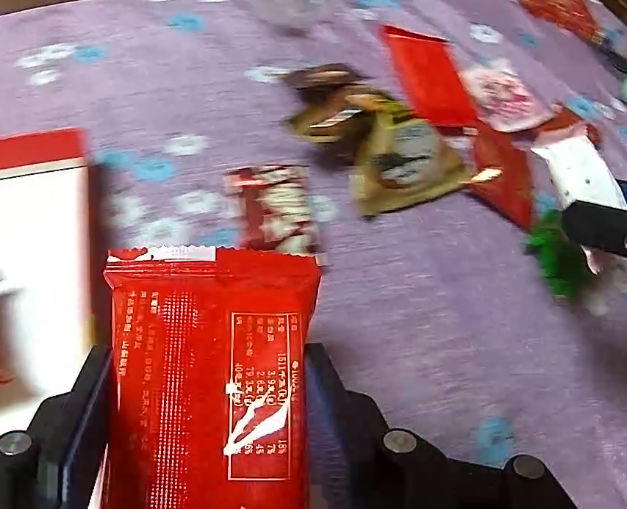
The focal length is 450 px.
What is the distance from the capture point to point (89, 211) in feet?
0.700

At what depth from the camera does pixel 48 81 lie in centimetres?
26.7

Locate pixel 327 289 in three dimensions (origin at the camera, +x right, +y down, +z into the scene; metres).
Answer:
(0.007, 0.016, 0.217)

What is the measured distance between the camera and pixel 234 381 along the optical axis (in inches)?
4.14

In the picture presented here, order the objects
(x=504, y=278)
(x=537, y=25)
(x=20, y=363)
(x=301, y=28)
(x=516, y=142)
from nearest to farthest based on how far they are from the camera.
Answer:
(x=20, y=363) < (x=504, y=278) < (x=516, y=142) < (x=301, y=28) < (x=537, y=25)

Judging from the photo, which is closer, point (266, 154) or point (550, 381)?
point (550, 381)

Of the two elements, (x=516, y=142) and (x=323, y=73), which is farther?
(x=516, y=142)

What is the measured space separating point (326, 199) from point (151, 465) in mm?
178

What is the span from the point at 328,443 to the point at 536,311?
0.184 metres

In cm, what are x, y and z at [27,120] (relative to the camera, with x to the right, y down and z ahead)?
(-18.3, -8.9, 24.4)

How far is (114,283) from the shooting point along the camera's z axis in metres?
0.112

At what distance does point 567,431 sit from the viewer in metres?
0.194

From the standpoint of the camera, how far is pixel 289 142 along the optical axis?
0.865 feet

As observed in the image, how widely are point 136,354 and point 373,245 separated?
6.02 inches

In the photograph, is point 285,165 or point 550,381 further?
point 285,165

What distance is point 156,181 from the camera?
0.234 metres

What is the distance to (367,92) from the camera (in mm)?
231

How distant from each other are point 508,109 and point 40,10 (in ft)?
1.330

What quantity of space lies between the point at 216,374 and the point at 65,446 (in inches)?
1.69

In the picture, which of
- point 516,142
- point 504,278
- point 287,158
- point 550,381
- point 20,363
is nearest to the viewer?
point 20,363

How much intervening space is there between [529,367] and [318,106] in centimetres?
17.7

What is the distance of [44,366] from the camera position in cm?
16.6

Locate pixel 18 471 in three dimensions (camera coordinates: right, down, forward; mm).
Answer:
(-48, 39, 60)
